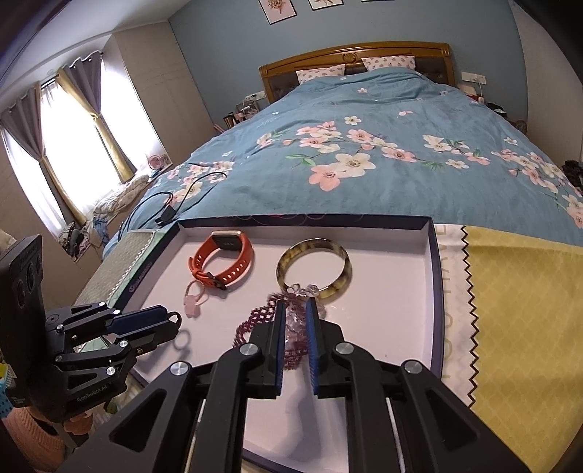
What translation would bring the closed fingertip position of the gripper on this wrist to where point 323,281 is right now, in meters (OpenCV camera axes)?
(0.024, -0.013, 0.047)

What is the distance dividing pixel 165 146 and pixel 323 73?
5.651 ft

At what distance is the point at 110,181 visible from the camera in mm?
1756

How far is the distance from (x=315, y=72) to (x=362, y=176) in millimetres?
1732

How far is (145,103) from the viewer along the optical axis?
5.037 feet

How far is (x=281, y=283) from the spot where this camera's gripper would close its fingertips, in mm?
54

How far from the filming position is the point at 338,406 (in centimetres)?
10.9

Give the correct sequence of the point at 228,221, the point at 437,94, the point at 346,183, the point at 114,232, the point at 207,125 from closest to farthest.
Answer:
1. the point at 228,221
2. the point at 346,183
3. the point at 437,94
4. the point at 114,232
5. the point at 207,125

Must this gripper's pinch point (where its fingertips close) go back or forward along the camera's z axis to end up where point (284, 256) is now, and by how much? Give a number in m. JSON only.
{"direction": "forward", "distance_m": 0.067}

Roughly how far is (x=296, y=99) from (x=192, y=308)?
156.9 centimetres

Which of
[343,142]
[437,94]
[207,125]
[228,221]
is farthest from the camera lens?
[207,125]

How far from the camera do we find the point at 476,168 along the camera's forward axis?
0.349m

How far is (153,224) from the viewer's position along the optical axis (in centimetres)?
63.7

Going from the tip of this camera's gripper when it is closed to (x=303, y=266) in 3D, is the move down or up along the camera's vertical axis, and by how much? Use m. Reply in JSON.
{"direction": "up", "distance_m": 0.024}

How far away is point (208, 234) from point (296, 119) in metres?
0.667

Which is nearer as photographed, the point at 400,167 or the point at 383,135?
the point at 400,167

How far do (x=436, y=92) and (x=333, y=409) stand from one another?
167.4 centimetres

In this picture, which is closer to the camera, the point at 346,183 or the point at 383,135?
the point at 346,183

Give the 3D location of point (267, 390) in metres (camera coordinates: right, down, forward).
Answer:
(-0.008, 0.046, 0.064)

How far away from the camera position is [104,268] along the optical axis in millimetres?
335

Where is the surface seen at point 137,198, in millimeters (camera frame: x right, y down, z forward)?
(-1499, -521, 1747)

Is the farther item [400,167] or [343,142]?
[343,142]

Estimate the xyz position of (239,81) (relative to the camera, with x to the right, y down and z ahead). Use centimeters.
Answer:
(-58.4, -187.0, 186.9)

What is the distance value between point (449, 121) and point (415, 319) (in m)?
0.873

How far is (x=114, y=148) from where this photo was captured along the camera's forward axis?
1589 mm

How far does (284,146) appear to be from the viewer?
1.749 ft

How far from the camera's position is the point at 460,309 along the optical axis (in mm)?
123
